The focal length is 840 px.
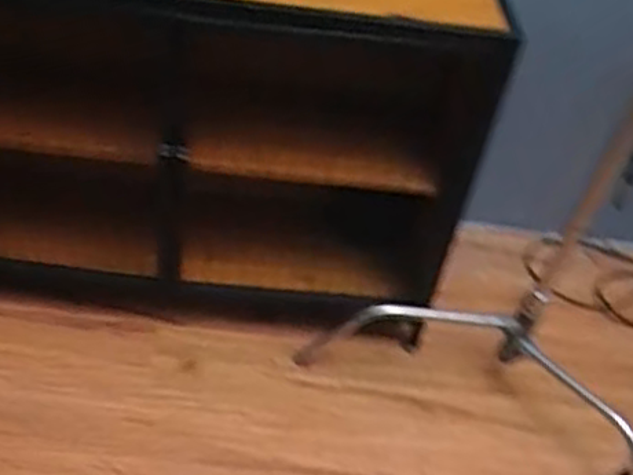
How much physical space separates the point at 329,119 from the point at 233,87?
194mm

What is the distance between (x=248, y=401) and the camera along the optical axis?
1.814m

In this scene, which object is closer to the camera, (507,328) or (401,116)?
(401,116)

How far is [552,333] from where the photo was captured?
6.632ft

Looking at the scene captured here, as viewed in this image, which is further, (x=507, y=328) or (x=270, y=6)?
(x=507, y=328)

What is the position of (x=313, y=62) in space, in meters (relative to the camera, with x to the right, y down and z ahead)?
(-0.011, -0.315, 1.584)

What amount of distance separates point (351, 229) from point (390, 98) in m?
0.300

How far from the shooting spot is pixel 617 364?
1.997 metres

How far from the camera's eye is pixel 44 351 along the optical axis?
1.819m

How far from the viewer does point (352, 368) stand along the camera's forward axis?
190.8 cm

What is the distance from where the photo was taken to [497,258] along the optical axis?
2.168 meters

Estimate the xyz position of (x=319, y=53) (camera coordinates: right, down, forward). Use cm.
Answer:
(0.1, -33.0, 157.2)

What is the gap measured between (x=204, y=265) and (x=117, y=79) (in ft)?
1.517

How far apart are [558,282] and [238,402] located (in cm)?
88.7

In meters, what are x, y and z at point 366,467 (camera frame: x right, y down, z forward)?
(0.101, 0.475, 1.708)

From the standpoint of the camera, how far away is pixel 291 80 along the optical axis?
5.289ft

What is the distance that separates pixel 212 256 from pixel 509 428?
753 millimetres

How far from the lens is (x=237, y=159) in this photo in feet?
5.584

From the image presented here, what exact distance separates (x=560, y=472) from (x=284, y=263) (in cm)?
73.4

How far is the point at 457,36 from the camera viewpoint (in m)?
1.531
